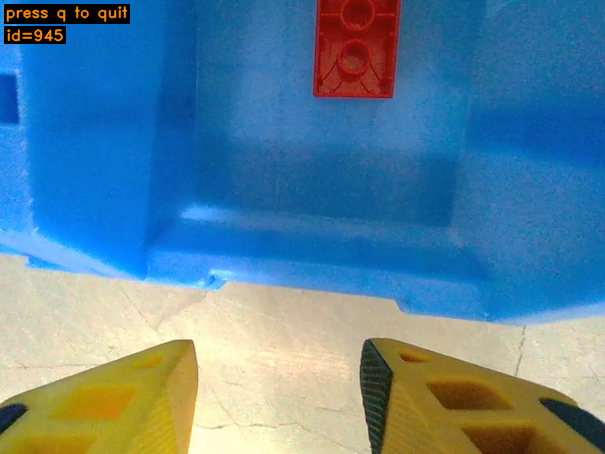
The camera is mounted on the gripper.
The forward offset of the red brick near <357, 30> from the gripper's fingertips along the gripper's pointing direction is 4.0 inches.
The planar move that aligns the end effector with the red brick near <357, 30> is 1.2 inches right and 2.6 inches up.
